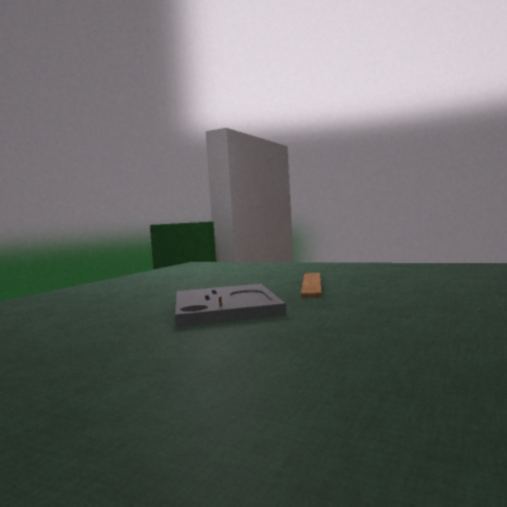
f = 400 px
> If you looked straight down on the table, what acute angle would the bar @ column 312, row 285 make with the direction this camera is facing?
9°
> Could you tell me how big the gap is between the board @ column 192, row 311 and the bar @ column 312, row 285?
0.050 m
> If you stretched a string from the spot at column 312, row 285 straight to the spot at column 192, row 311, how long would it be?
0.238 m
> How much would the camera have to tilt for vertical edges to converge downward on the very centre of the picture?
85°
